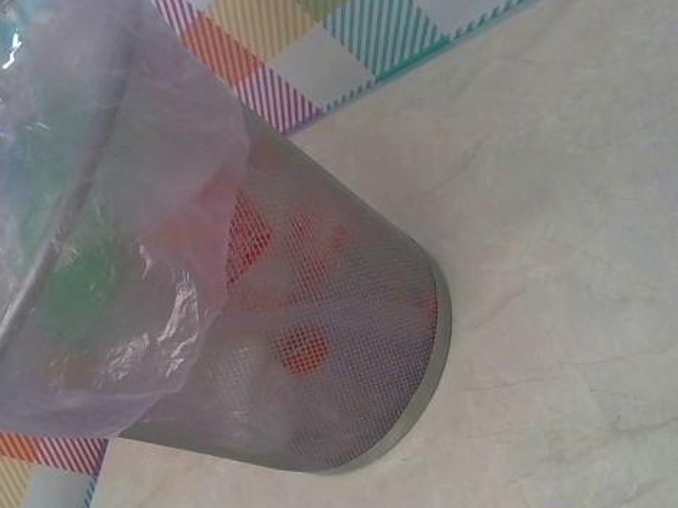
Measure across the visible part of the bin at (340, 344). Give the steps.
Physical span ≈ 18.7 cm
Edges: (260, 464), (358, 198)
Span in the image = √((358 - 260)² + (464 - 198)²) = 283 px
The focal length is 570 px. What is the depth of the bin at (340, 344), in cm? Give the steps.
Depth = focal length × physical span / span in the image = 570 × 18.7 / 283 = 37.7 cm
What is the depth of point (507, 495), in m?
0.329
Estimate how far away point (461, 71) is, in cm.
49.0
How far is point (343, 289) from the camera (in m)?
0.327
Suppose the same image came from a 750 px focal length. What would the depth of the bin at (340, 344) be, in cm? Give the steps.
Depth = focal length × physical span / span in the image = 750 × 18.7 / 283 = 49.6 cm
